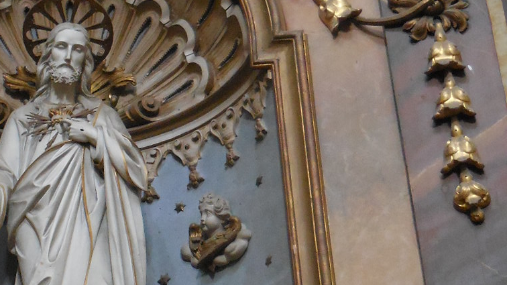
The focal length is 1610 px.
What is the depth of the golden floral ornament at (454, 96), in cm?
724.1
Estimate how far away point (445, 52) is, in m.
6.69
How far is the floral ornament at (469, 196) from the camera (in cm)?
700.3
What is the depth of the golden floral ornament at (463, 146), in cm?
651.5
